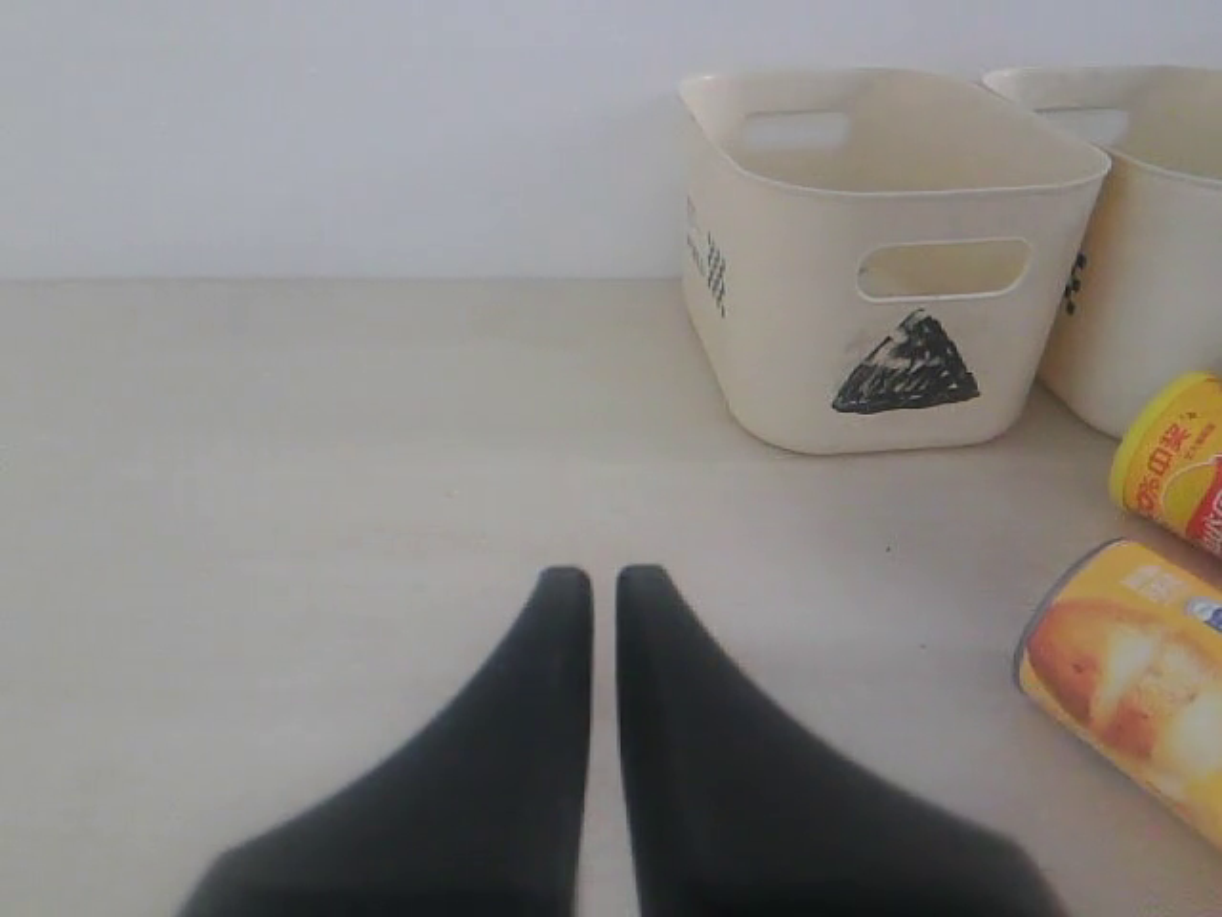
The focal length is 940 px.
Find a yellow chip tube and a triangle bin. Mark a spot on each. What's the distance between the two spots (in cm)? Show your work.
Yellow chip tube: pixel (1135, 681), depth ≈ 28.9 cm
Triangle bin: pixel (871, 247), depth ≈ 40.1 cm
Difference across the image ≈ 16.0 cm
Depth difference = 40.1 - 28.9 = 11.2 cm
Straight-line distance = √(difference across the image² + depth difference²) = √(16.0² + 11.2²) = 19.5 cm
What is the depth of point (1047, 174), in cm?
48.1
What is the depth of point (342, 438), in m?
0.499
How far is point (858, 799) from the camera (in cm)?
7.0
